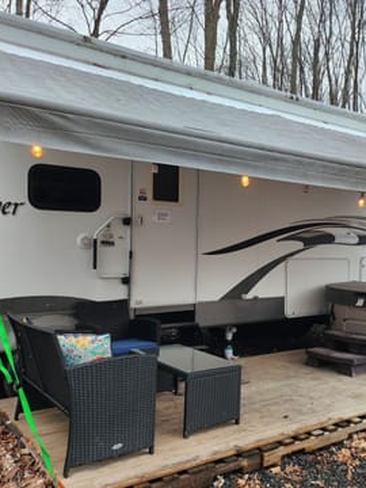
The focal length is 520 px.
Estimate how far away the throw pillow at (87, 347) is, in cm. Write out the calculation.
Edge pixels: (60, 350), (111, 343)
Actual size ≈ 35.0 cm
Size in the image = √((111 − 60)² + (350 − 343)²) = 51 px
Distance = focal length × actual size ÷ size in the image = 520 × 35.0 ÷ 51 = 356.9 cm
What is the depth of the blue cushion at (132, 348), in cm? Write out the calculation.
Edge pixels: (111, 347), (158, 346)
Actual size ≈ 38.9 cm
Size in the image = √((158 − 111)² + (347 − 346)²) = 47 px
Distance = focal length × actual size ÷ size in the image = 520 × 38.9 ÷ 47 = 430.4 cm
